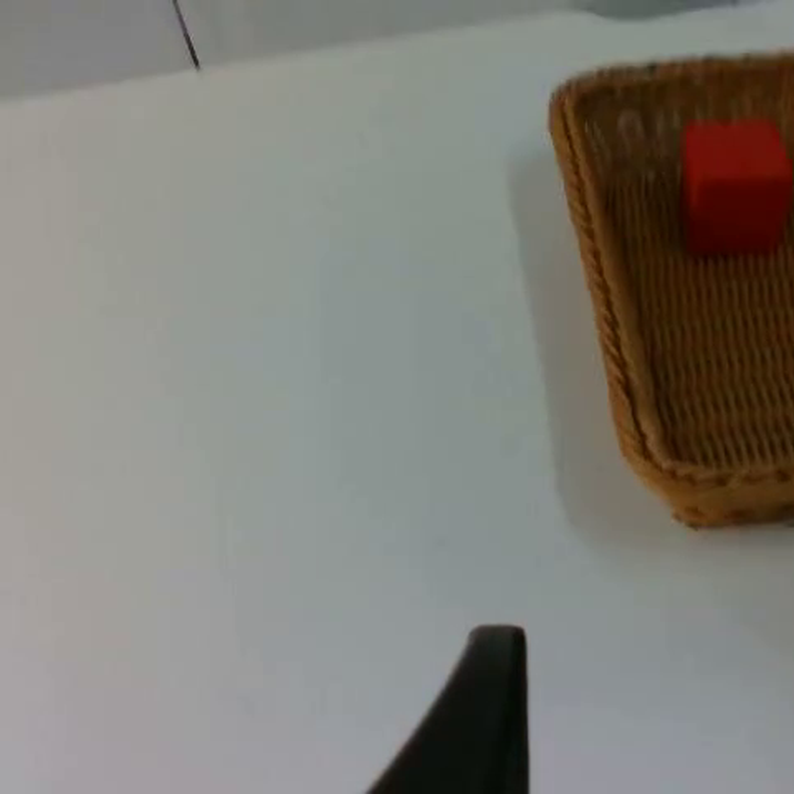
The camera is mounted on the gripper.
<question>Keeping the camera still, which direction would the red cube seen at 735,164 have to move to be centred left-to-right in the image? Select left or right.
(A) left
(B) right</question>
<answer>(A)</answer>
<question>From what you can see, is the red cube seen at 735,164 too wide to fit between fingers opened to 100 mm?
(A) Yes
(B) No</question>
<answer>(B)</answer>
